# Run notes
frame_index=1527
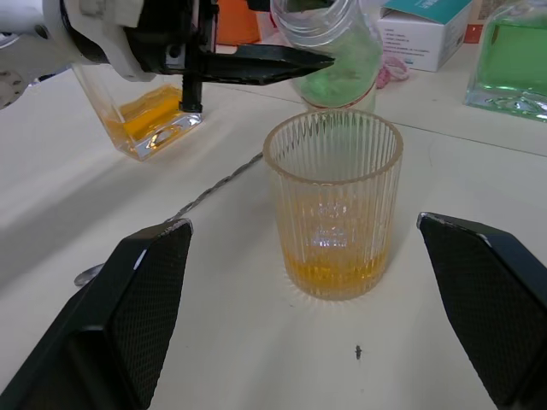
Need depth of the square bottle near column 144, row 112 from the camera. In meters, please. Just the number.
0.334
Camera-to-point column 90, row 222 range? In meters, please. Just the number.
0.286
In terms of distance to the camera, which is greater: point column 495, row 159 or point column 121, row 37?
point column 495, row 159
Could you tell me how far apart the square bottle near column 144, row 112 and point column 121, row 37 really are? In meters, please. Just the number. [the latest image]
0.169
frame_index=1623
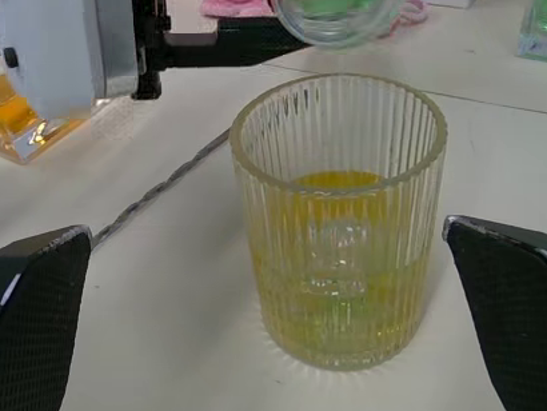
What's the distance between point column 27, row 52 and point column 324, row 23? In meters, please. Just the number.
0.101
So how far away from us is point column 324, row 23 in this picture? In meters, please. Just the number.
0.188
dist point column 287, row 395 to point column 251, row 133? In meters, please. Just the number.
0.101
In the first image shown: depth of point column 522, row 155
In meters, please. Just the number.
0.278
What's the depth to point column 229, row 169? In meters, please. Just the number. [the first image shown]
0.315
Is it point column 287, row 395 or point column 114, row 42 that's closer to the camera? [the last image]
point column 114, row 42
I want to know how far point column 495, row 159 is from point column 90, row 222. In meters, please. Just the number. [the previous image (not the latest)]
0.347
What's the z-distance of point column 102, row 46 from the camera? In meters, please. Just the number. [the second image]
0.156
